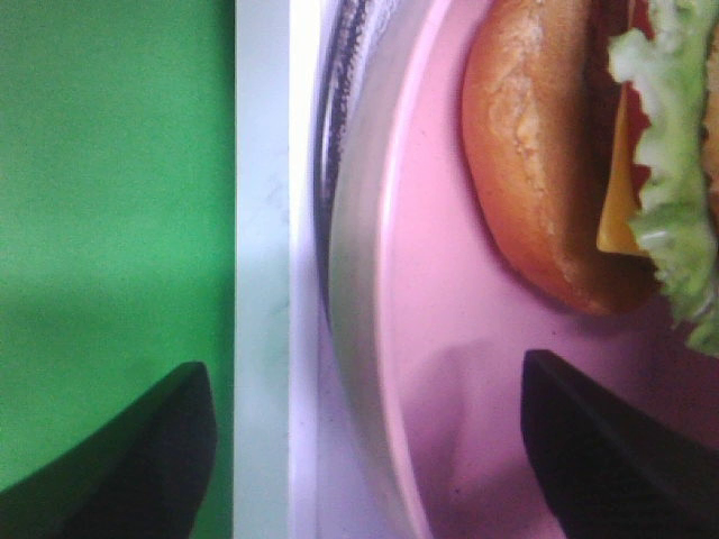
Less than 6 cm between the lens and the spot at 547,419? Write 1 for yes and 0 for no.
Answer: 0
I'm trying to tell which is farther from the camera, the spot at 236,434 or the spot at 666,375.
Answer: spot at 666,375
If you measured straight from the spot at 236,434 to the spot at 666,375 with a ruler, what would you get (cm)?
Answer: 17.6
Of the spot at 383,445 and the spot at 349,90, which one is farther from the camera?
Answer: spot at 349,90
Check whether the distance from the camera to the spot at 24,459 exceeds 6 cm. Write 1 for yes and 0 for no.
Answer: 1
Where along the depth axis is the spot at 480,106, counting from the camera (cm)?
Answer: 13.1
